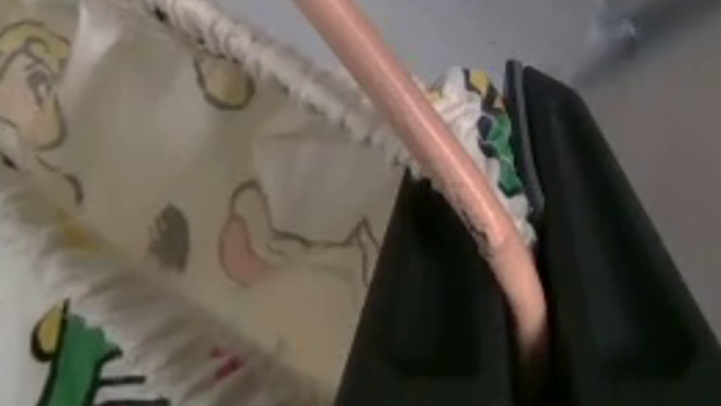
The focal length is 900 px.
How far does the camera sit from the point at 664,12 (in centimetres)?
163.1

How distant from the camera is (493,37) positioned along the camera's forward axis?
1600 millimetres

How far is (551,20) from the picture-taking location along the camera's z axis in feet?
5.554

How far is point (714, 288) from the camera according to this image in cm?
123.6
